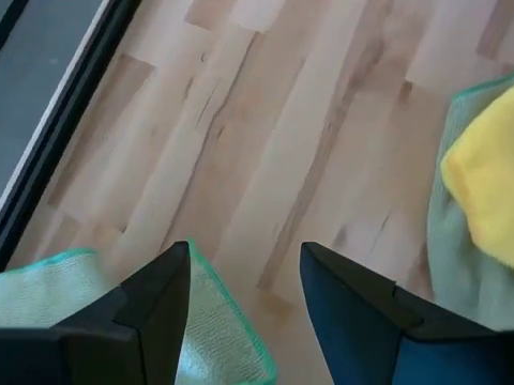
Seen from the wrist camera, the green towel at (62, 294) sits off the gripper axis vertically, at 9.1 cm down.
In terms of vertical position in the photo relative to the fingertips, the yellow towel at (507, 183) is further up.
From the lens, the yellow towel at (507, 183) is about 22.2 cm away.
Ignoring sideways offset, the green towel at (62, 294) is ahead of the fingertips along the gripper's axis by 10.6 cm.
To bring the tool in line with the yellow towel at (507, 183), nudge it right.
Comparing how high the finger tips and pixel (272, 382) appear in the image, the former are higher.
